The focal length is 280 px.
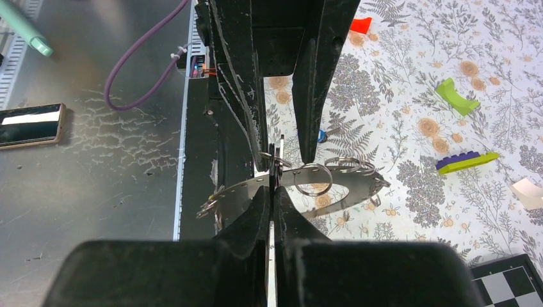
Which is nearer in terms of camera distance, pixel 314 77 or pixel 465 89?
pixel 314 77

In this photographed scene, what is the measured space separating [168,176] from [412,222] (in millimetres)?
421

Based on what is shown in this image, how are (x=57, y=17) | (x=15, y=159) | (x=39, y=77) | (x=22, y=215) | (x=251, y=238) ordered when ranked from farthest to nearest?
(x=57, y=17) > (x=39, y=77) > (x=15, y=159) > (x=22, y=215) > (x=251, y=238)

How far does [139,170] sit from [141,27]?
33.3 centimetres

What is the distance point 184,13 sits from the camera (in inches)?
24.34

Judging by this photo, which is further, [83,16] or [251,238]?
[83,16]

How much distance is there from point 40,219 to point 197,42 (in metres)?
0.43

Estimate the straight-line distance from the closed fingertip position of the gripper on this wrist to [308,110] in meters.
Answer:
0.06

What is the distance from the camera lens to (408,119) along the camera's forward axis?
532mm

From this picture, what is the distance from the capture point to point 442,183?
0.49 meters

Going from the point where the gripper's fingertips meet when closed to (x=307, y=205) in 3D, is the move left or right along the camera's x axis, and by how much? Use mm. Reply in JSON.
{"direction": "right", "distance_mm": 57}

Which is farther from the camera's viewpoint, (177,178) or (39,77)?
(39,77)

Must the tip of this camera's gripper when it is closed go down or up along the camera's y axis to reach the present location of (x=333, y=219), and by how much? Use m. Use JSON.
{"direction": "down", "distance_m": 0.085}

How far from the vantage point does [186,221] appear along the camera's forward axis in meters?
0.45

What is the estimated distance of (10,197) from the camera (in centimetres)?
46.1

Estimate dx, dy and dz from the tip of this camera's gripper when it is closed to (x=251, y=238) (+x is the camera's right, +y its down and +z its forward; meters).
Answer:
(-0.006, 0.005, -0.071)

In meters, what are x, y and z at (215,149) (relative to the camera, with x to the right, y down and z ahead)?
(-0.105, -0.013, 0.497)

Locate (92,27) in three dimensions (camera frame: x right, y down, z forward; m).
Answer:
(-0.398, -0.284, 0.599)

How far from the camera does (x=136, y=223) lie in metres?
0.45

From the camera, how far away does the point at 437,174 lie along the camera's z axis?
1.617 feet

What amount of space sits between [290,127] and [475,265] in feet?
1.24

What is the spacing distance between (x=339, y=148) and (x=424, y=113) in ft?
0.62

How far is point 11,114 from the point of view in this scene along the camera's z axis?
0.51 metres

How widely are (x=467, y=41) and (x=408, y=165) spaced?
0.35 meters

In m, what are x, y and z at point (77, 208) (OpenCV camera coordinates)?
(-0.327, 0.087, 0.455)

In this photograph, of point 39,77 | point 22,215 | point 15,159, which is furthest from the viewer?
point 39,77

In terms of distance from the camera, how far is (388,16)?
2.065 feet
